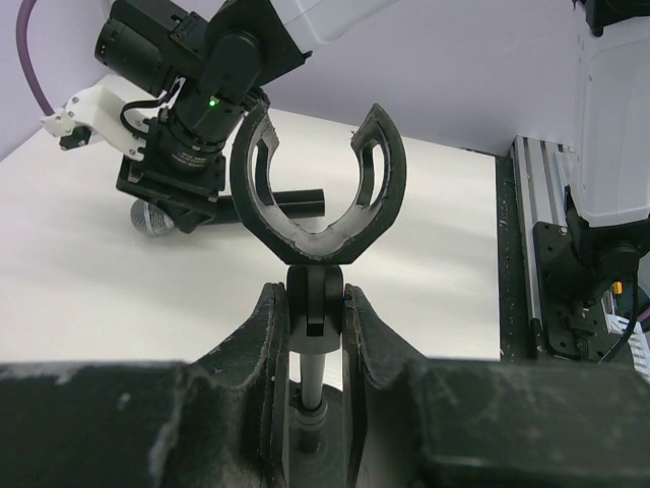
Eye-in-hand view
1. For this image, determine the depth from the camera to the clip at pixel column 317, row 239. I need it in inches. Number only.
5.1
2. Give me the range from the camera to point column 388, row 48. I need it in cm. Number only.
63.5
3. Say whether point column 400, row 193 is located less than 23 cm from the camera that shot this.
Yes
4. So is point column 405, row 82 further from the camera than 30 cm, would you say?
Yes
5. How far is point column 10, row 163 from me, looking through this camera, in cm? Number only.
55.8
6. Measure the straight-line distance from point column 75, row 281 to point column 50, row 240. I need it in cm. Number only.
7.6
